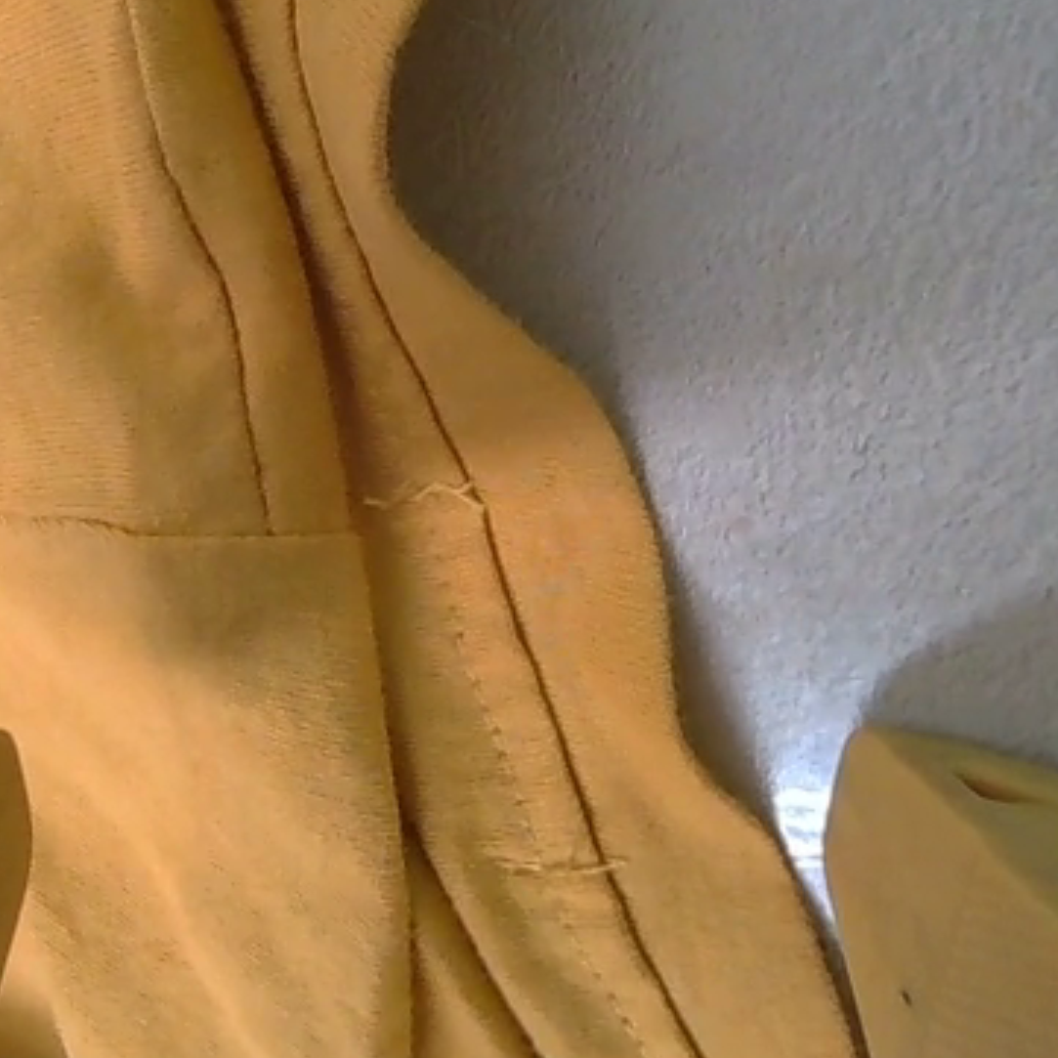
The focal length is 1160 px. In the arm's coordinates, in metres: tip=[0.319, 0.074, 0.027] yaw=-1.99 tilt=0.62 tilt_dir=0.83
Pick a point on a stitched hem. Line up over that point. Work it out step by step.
Stitched hem: at (487, 640)
Going straight down, the gripper lands at: (512, 709)
Gap right in the picture ≈ -0.003 m
Gap up in the picture ≈ 0.006 m
Picture right, in the arm's axes = (cos(yaw), sin(yaw)) = (cos(-1.99), sin(-1.99)) = (-0.407, -0.913)
Picture up, in the arm's axes = (-sin(yaw), cos(yaw)) = (0.913, -0.407)
Move = gap right × picture right + gap up × picture up = -0.003 × (-0.407, -0.913) + 0.006 × (0.913, -0.407) = (0.007, 0.000) m
Target = tip + move = (0.319, 0.074) + (0.007, 0.000) = (0.326, 0.074) m
Distance to move = √(0.007² + 0.000²) = 0.007 m
Lined up before moving (within 0.02 m)? 0.007 < 0.02, so yes
